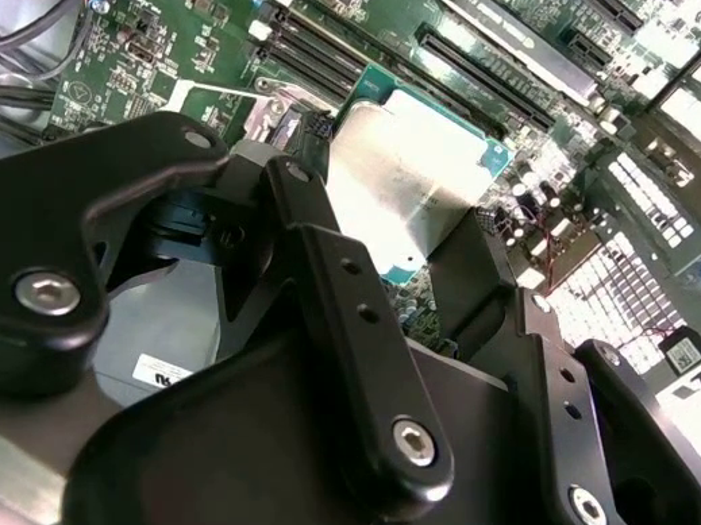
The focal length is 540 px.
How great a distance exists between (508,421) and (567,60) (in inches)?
7.24

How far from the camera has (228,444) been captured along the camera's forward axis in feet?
0.21

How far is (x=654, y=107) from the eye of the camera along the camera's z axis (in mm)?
301

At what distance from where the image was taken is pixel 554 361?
4.04 inches

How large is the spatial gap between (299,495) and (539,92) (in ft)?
0.95

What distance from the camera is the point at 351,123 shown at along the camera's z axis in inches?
5.42

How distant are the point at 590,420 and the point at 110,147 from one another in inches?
3.73

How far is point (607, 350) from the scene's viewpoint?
124 millimetres

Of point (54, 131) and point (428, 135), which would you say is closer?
point (428, 135)

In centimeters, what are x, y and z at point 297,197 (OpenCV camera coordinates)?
(-1.0, -1.3, 10.7)

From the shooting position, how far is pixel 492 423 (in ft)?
0.29

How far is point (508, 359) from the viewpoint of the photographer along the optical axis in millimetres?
109

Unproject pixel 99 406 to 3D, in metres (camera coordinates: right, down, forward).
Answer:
(-0.032, 0.018, 0.067)

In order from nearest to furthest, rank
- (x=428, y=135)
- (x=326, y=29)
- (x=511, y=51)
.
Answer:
(x=428, y=135), (x=511, y=51), (x=326, y=29)

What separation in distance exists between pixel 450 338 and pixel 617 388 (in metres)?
0.04

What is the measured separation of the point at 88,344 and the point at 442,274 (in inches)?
4.30

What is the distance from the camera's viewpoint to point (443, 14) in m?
0.28

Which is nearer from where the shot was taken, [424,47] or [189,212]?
[189,212]

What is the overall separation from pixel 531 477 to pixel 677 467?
4.1 centimetres

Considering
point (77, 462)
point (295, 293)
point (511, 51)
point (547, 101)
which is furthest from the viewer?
point (547, 101)

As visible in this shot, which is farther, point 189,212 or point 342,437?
point 189,212

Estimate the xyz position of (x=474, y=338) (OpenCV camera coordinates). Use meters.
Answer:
(0.031, 0.019, 0.132)

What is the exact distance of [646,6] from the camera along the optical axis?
0.27 m
